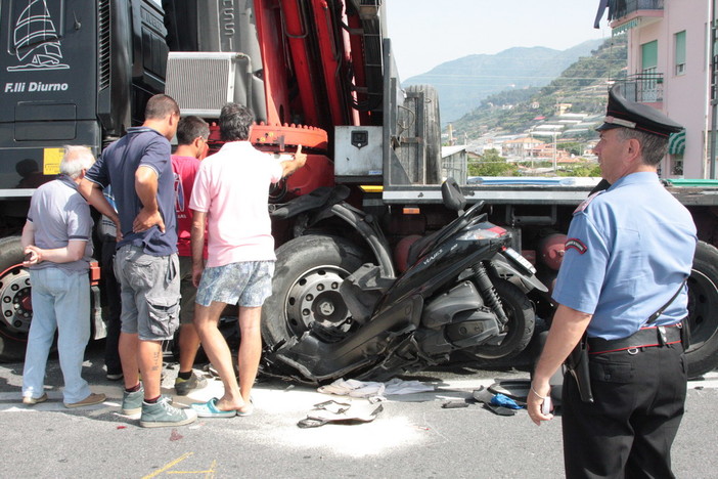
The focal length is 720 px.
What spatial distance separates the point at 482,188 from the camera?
5.47 metres

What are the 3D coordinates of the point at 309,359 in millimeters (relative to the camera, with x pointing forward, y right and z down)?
(5168, -357, 865)

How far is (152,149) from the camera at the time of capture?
14.2ft

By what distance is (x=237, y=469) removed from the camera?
3.85 metres

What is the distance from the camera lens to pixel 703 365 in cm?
535

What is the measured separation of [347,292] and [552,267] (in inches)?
65.1

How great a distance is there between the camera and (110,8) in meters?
5.68

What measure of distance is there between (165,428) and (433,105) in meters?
3.58

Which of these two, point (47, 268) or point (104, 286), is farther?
point (104, 286)

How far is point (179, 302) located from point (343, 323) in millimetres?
1280

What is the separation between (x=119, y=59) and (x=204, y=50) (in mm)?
676

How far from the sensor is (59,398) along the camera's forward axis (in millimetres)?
5074

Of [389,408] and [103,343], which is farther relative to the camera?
[103,343]

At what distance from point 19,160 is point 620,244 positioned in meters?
4.81

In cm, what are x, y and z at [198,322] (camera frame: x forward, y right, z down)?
(450, -100, 52)

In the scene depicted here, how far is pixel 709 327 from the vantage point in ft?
17.7

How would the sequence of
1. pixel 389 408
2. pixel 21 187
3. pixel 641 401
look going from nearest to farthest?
pixel 641 401 → pixel 389 408 → pixel 21 187

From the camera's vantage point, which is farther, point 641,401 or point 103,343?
point 103,343

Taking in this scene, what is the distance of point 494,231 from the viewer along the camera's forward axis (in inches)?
189

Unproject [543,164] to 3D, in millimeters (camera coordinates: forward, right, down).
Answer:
(56219, 14448, -5883)

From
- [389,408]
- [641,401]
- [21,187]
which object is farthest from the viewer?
[21,187]

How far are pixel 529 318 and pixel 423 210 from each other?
1235 mm

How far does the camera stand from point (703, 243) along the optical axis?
213 inches
